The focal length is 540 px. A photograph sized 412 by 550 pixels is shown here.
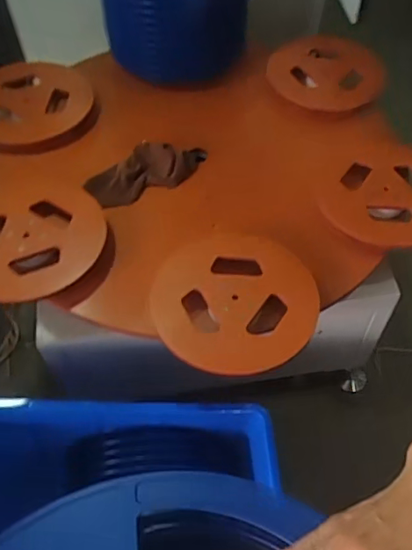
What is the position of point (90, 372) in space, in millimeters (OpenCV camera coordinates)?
(-231, 196, 1097)

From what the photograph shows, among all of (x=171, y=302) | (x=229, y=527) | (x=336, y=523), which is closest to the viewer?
(x=336, y=523)

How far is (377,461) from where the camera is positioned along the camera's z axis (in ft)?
4.21

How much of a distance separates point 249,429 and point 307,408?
16.22 inches

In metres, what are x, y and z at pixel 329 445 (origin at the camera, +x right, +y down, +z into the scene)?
(0.302, 0.416, 1.290)

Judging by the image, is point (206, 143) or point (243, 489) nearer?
point (243, 489)

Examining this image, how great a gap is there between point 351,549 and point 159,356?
78.5 centimetres

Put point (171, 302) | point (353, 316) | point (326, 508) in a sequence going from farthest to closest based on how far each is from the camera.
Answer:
point (326, 508), point (353, 316), point (171, 302)

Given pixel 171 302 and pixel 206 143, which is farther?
pixel 206 143

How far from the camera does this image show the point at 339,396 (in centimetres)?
130.5

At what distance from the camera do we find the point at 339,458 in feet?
4.22

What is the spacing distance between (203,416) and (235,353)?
15.2cm

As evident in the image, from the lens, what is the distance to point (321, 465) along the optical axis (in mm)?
1277

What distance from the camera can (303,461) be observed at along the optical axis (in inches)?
50.16

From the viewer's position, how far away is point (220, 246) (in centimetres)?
94.1

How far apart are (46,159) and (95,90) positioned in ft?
0.73

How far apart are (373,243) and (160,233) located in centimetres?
39.9

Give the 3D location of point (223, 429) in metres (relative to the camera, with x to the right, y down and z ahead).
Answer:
(0.031, 0.268, 0.930)

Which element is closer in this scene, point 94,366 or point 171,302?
point 171,302

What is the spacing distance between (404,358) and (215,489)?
1.06 metres

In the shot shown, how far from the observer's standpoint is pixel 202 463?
35.83 inches

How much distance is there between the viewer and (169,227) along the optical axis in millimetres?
1066

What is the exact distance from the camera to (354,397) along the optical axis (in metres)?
1.31
